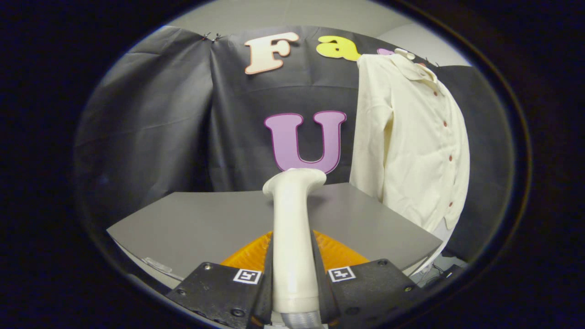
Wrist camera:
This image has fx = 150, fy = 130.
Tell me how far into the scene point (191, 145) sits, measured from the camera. 42.1 cm.
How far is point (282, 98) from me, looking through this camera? 54.2 cm.
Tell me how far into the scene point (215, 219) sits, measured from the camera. 20.8 cm.
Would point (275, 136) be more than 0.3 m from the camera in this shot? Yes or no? Yes.
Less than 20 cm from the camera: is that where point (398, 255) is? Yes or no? Yes.
